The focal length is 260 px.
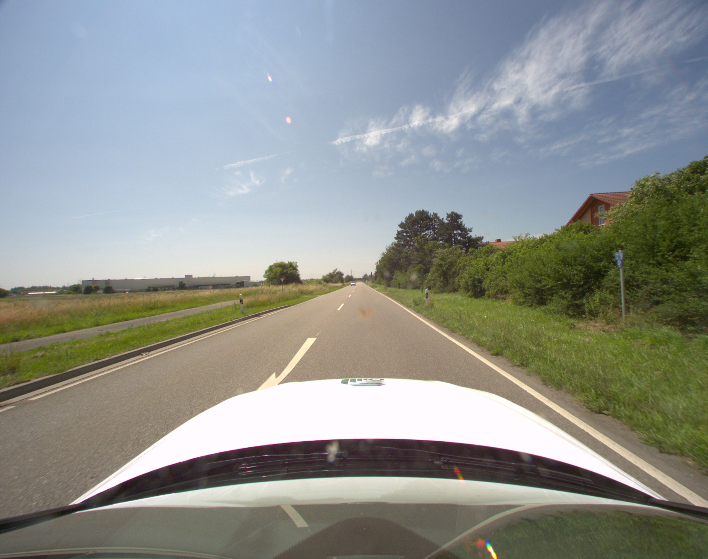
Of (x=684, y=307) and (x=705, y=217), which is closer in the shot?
(x=684, y=307)

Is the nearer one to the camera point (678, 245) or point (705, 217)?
point (705, 217)

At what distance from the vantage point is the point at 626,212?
9.50 m

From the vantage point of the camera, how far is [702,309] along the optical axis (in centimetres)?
507

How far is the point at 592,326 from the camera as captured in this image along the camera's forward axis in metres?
7.71

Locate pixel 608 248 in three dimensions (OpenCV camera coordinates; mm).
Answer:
(8041, -937, 8535)

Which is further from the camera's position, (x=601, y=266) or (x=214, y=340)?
(x=601, y=266)

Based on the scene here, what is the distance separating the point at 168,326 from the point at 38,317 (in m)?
8.02

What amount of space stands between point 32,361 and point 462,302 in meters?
16.8

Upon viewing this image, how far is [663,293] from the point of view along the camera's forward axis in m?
6.34

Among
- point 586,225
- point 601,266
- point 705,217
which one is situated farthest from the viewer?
point 586,225

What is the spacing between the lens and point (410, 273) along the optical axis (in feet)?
137

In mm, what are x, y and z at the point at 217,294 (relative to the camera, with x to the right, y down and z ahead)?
(-17300, 2051, 32467)

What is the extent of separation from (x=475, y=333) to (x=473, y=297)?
11.2 m

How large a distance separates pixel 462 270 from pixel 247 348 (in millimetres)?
18547

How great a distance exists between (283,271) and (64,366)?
44.0 m

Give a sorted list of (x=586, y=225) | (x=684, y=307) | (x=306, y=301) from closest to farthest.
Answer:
(x=684, y=307) → (x=586, y=225) → (x=306, y=301)

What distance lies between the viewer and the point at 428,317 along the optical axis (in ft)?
34.0

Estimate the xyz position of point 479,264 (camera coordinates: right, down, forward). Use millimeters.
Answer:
(8727, -954, 19238)

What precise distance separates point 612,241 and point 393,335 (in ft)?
26.5

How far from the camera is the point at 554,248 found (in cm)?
1067

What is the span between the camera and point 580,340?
560cm

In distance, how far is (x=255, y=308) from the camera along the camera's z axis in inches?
639
